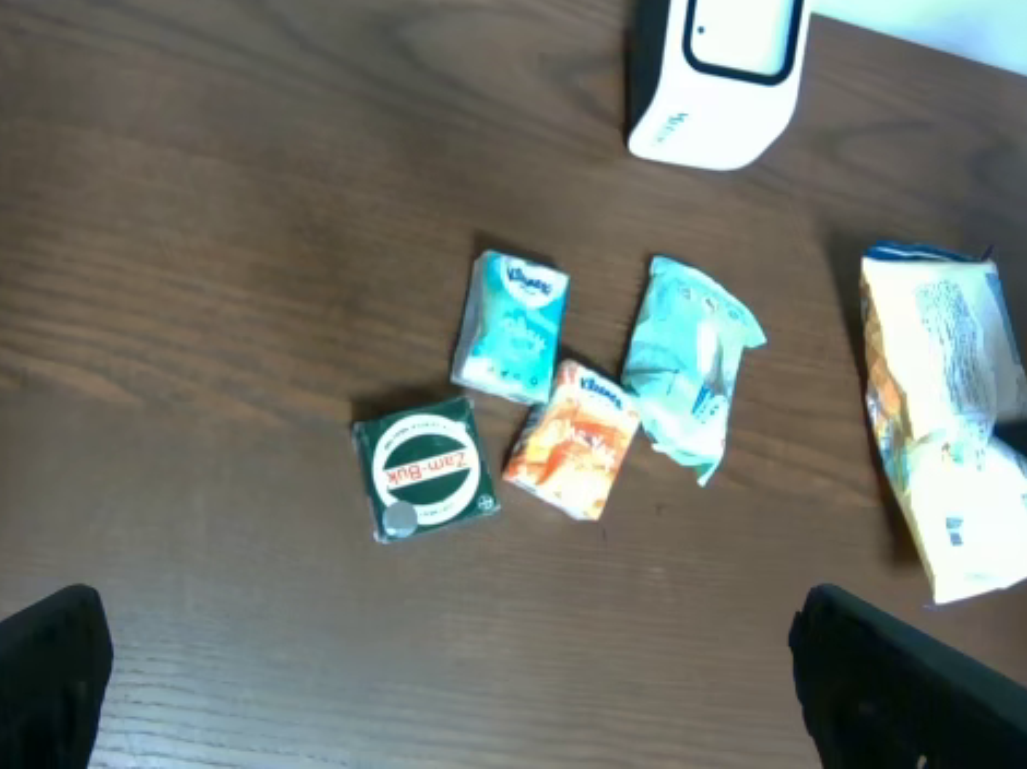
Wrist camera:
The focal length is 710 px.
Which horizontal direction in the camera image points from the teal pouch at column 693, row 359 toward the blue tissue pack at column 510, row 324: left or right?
Left
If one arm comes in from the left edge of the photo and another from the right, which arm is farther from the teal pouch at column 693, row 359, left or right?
Left
